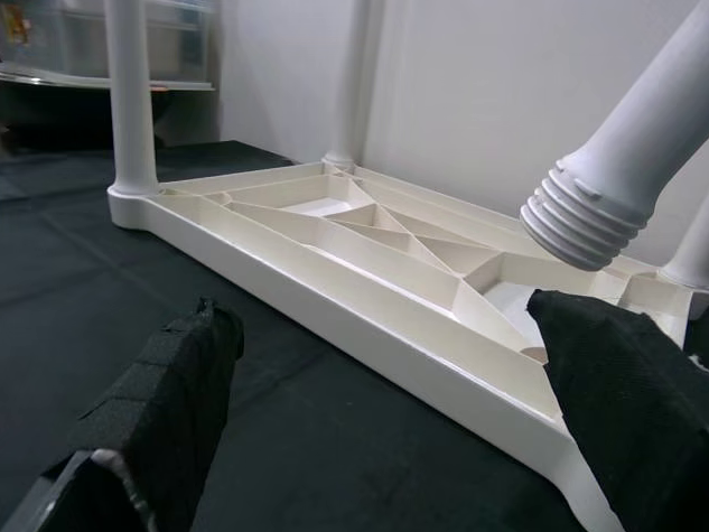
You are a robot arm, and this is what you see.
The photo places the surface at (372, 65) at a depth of 727mm.
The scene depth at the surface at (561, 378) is 91mm.
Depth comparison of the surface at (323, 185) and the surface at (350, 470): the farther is the surface at (323, 185).
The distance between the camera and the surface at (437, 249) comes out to 480mm.
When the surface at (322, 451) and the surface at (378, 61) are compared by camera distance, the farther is the surface at (378, 61).
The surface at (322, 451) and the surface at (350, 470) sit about 20mm from each other.
